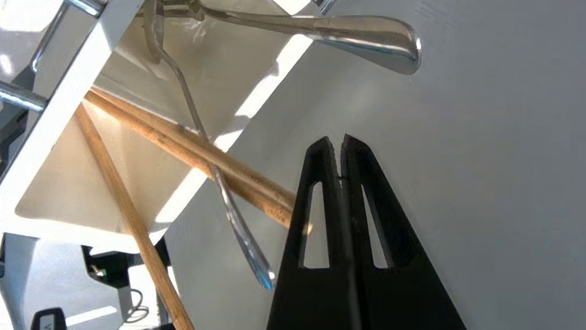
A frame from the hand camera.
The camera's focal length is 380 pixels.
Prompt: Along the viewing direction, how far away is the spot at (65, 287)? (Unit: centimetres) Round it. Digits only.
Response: 59

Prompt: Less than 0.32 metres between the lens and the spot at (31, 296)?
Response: no

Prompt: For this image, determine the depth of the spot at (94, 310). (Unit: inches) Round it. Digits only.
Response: 25

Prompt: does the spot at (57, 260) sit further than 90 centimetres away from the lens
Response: no

